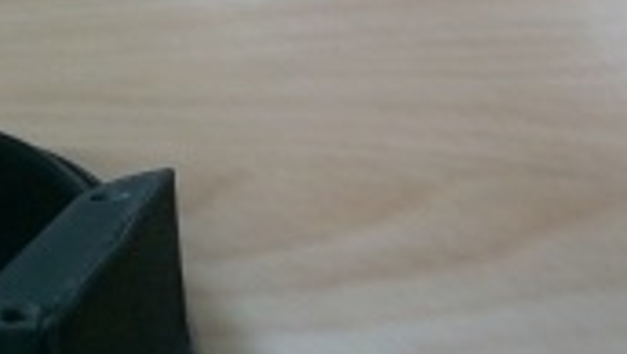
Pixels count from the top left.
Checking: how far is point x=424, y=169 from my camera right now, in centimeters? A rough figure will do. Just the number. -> 19
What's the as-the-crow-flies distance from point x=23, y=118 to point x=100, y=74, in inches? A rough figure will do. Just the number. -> 1
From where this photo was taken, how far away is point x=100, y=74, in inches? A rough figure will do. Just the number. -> 10
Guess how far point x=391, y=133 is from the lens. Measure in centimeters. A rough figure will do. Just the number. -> 20
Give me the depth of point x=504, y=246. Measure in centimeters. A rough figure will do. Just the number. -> 17
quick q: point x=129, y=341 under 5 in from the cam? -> yes
